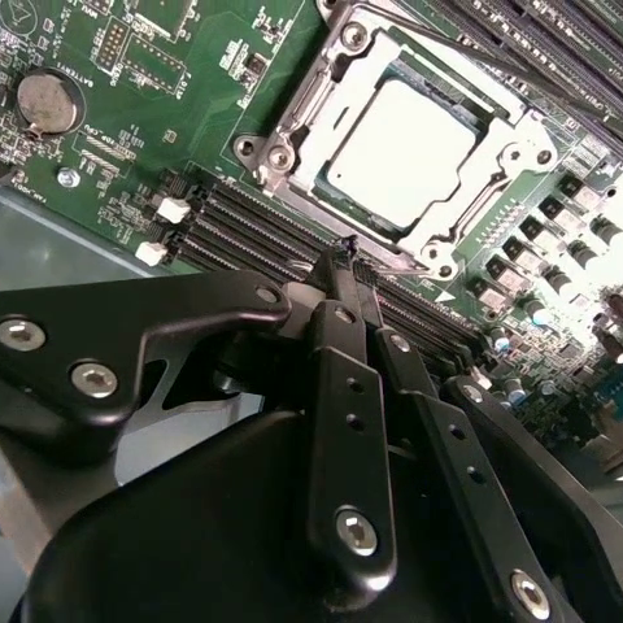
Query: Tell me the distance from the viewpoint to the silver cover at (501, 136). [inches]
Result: 7.0 inches
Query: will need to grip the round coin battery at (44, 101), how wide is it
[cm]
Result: 2.3 centimeters
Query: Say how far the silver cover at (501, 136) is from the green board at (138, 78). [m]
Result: 0.128 meters
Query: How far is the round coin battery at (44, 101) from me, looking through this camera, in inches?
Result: 6.9 inches
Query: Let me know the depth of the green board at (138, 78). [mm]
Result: 177 millimeters
